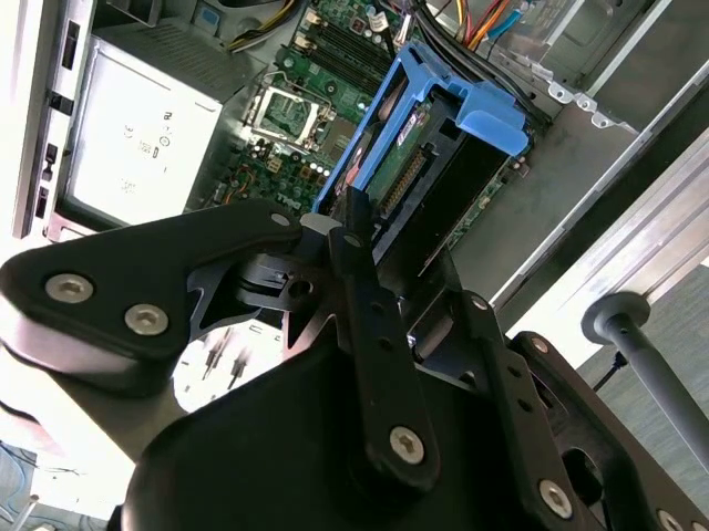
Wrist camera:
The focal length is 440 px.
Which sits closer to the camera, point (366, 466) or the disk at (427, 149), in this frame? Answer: point (366, 466)
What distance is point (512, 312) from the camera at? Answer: about 33.2 centimeters
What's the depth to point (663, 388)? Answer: about 48.0 centimeters
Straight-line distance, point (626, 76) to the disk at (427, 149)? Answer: about 30.7 centimeters
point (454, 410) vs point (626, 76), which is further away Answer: point (626, 76)
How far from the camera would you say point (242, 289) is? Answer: about 10.5 centimeters
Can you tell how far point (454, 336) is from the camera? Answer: about 11.7 centimeters
